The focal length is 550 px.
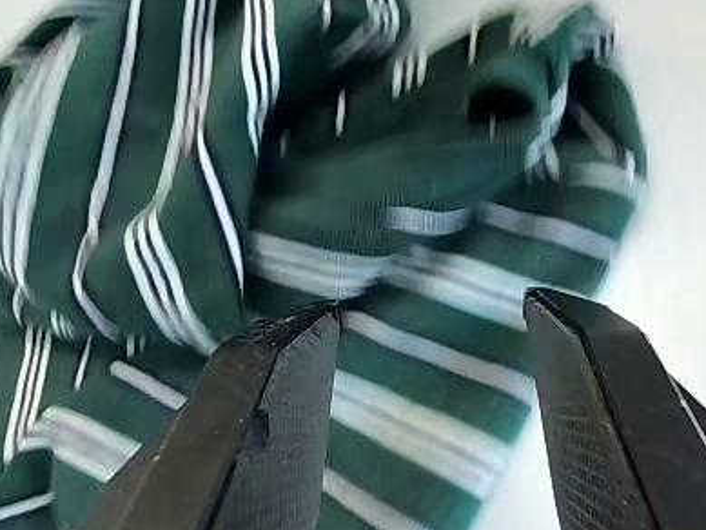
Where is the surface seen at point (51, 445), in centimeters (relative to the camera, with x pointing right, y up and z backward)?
(-9.3, -5.6, -17.6)

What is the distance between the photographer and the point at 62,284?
17.9cm

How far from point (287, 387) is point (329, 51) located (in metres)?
0.145

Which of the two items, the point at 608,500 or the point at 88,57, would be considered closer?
the point at 608,500

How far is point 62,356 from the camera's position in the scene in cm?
19.5

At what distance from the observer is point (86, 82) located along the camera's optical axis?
0.610 ft

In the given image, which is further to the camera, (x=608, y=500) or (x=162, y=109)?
(x=162, y=109)

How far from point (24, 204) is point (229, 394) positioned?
0.150 meters

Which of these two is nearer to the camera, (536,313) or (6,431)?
(536,313)

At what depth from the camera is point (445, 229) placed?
0.159 meters

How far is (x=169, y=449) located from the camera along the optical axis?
60 millimetres

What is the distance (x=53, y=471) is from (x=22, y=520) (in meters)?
0.018

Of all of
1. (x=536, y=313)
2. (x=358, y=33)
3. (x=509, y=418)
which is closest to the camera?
(x=536, y=313)

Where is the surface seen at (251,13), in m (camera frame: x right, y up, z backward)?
(-0.031, 0.078, -0.178)

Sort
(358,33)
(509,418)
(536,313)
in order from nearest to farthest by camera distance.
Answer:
(536,313) < (509,418) < (358,33)

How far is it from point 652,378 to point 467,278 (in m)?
0.090

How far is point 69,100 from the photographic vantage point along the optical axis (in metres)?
0.186

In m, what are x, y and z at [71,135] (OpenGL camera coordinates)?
(-0.089, 0.041, -0.184)

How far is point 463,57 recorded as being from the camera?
18.5 cm

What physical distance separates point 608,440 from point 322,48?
0.528 feet

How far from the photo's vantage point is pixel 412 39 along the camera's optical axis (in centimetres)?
21.6

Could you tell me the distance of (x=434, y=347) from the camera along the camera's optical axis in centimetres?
15.0

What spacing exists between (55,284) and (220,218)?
6.2 cm
